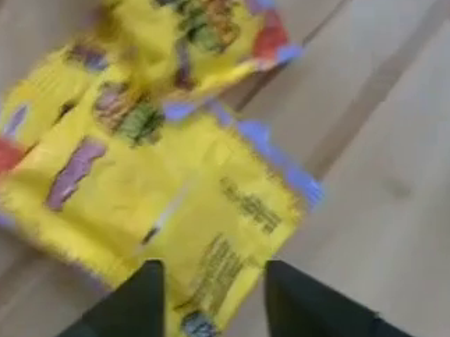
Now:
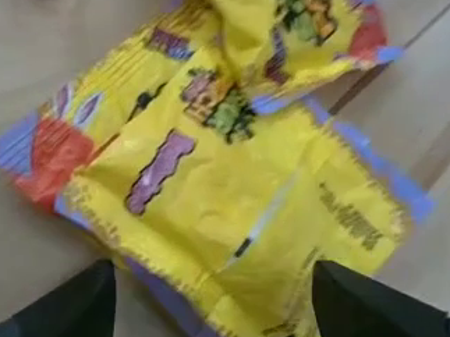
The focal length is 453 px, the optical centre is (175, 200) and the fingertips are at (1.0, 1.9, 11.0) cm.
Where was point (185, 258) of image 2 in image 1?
[99, 246]
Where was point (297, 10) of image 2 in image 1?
[199, 24]
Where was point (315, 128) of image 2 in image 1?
[218, 129]
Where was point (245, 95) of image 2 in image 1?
[155, 102]
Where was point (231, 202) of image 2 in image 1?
[139, 197]
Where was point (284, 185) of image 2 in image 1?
[189, 181]
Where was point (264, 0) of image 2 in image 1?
[166, 20]
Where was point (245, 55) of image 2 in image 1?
[156, 66]
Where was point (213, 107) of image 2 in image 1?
[124, 115]
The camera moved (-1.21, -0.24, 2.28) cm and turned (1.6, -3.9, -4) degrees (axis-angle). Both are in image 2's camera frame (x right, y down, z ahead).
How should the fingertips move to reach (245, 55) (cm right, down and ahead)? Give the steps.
Same point in image 1: (156, 66)
Lens distortion: small
Corrected for the turn = (156, 66) rotated by (-1.6, 3.9, 4) degrees = (196, 80)
Shift in x = 196 - 245 = -49 px
Pixels from centre = 196 - 175 = 21 px
Depth = (focal length * move right - pixels from centre * move ahead) / shift = (453 * (-1.21) - 21 * 2.28) / (-49) = (-548.13 - 47.88) / (-49) = -596.01 / (-49) = 12.2 cm
Right of the camera = (x - centre x) * depth / focal length = (245 - 175) * 12.2 / 453 = 1.9 cm
Down from the camera = (y - centre y) * depth / focal length = (55 - 200) * 12.2 / 453 = -3.9 cm
Offset = (right, down, depth) - fingertips = (1.9, -3.9, 12.2) - (1.0, 1.9, 11.0) = (0.9, -5.8, 1.2) cm
Would the fingertips close on that exact spot? no
